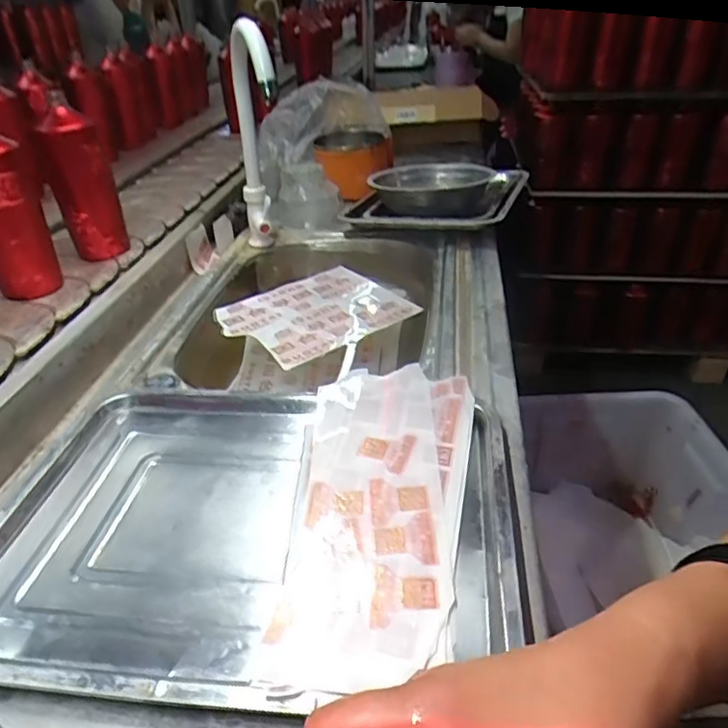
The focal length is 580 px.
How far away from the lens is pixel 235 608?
38.5cm

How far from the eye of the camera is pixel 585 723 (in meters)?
0.187

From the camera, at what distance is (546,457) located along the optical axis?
1334 millimetres

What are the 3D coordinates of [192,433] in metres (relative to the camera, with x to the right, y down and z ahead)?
(-0.160, 0.065, 0.540)

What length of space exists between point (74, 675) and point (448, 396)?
350mm

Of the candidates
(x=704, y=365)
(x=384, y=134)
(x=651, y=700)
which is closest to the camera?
(x=651, y=700)

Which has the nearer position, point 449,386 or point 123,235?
point 449,386

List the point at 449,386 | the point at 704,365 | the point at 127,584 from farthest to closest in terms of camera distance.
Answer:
the point at 704,365 → the point at 449,386 → the point at 127,584

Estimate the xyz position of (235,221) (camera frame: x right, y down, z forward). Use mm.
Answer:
(-216, -241, 974)

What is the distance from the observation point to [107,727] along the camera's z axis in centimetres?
32.7

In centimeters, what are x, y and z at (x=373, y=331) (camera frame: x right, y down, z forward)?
(1.2, -4.1, 73.6)

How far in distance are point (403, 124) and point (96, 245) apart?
3.069 feet

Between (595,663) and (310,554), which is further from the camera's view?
(310,554)

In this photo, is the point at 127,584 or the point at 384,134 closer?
the point at 127,584

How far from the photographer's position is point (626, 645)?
215mm

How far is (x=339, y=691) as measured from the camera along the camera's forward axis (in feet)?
1.045

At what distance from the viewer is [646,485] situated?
1.378m

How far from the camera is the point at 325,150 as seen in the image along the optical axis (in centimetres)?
110.5

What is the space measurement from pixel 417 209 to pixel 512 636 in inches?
27.92

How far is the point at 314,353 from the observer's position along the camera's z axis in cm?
68.7

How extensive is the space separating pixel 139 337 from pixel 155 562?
41.8cm

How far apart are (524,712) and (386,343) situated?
573mm

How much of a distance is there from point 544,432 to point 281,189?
774 millimetres
